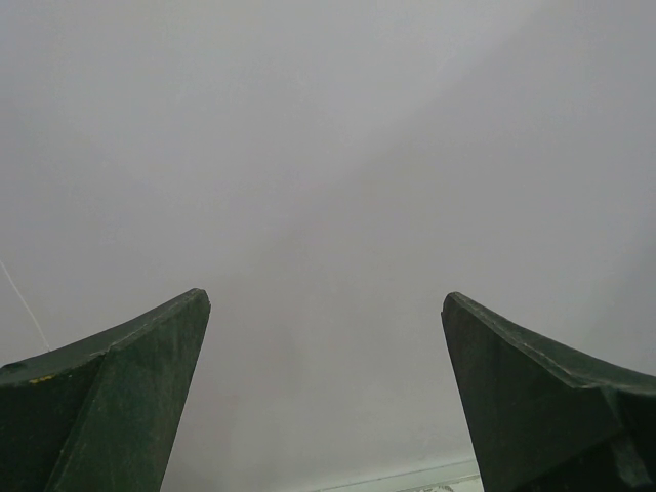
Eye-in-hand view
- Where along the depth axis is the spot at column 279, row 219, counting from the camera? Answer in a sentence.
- The range from the camera to the spot at column 279, row 219 is 37.0 cm.
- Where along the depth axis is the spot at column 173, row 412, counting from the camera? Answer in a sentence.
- The range from the camera to the spot at column 173, row 412 is 12.0 cm.
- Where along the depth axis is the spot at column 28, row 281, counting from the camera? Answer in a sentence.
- The range from the camera to the spot at column 28, row 281 is 34.5 cm.
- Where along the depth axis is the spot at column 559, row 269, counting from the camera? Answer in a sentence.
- The range from the camera to the spot at column 559, row 269 is 46.0 cm.
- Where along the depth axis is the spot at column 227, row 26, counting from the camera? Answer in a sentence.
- The range from the camera to the spot at column 227, row 26 is 30.4 cm.
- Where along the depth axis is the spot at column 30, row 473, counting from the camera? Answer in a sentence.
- The range from the camera to the spot at column 30, row 473 is 6.6 cm.
